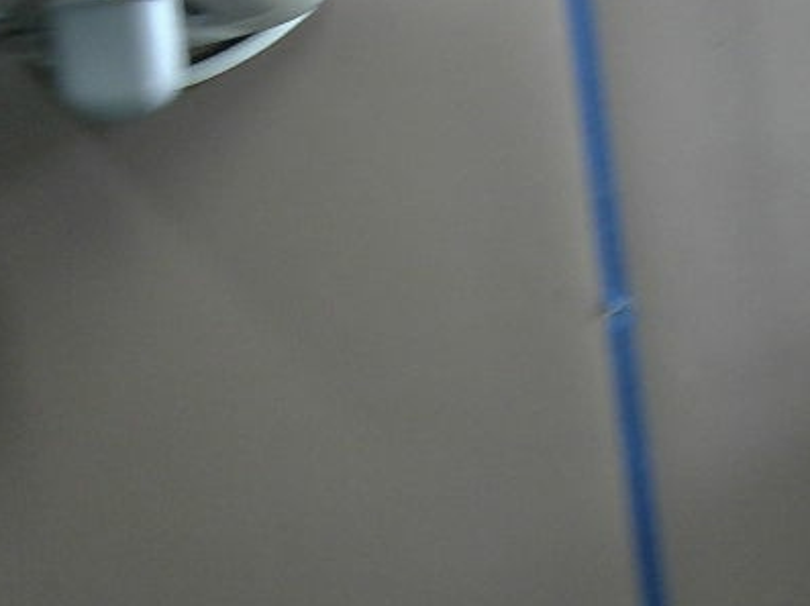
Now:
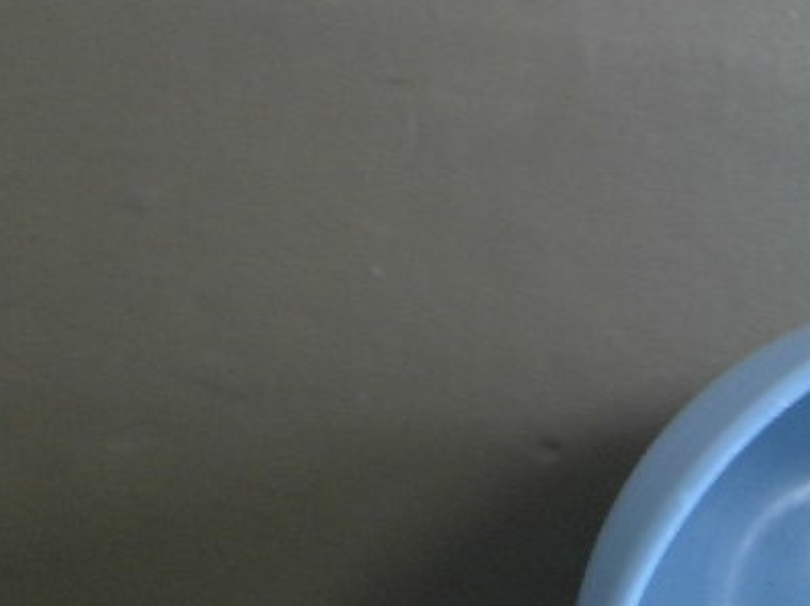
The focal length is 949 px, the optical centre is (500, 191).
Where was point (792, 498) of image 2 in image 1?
out of view
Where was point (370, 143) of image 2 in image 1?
out of view
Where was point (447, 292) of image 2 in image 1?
out of view
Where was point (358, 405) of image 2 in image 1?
out of view
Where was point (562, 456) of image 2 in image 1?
out of view
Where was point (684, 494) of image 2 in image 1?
out of view
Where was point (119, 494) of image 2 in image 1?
out of view
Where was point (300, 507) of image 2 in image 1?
out of view
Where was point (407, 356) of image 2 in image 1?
out of view
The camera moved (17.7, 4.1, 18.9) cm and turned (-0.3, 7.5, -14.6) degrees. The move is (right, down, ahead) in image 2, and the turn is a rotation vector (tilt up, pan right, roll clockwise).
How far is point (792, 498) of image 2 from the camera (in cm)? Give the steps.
Match in image 1: out of view, so can't triangulate
Estimated depth ≈ 17.6 cm
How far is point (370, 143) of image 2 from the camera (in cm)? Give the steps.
Match in image 1: out of view, so can't triangulate
Estimated depth ≈ 17.2 cm
